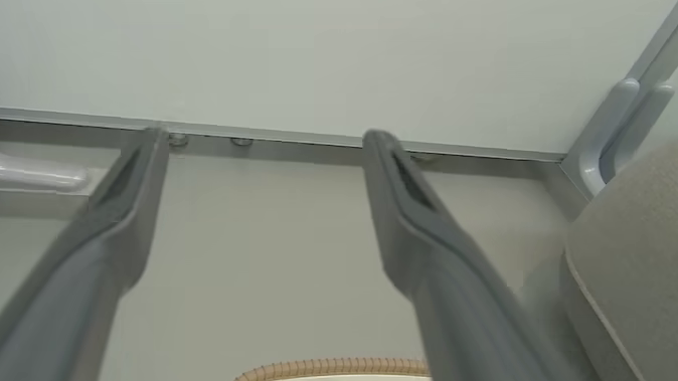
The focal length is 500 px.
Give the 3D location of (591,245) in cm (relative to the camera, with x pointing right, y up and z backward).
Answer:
(28.6, -5.9, -62.3)

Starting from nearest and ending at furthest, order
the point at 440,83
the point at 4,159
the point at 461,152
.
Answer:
1. the point at 4,159
2. the point at 440,83
3. the point at 461,152

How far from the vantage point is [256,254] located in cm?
66.5

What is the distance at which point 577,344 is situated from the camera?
2.321 ft

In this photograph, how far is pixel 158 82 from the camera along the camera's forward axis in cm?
62.3

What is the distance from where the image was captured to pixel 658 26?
2.449ft

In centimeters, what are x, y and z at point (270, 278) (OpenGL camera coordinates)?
(-8.9, -11.3, -64.7)

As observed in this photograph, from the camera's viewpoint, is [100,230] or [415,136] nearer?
[100,230]

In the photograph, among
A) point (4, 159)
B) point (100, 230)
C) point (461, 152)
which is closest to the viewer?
point (100, 230)

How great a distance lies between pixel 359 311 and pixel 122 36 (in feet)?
1.511

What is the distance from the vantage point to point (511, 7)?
2.187 ft

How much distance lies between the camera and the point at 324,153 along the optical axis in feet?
2.799

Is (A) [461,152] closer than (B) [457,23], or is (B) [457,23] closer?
(B) [457,23]

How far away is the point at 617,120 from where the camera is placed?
0.844 metres

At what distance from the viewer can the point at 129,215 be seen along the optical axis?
8.0 cm

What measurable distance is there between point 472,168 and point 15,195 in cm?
75.1

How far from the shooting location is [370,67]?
68.5 cm

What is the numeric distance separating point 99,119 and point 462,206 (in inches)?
23.06

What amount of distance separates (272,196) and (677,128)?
698 millimetres

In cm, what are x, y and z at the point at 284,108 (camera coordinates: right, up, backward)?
(-7.7, 12.1, -70.3)

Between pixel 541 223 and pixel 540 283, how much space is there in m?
0.135

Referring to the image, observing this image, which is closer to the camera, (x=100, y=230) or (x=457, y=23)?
(x=100, y=230)

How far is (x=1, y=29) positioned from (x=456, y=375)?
65.2 cm
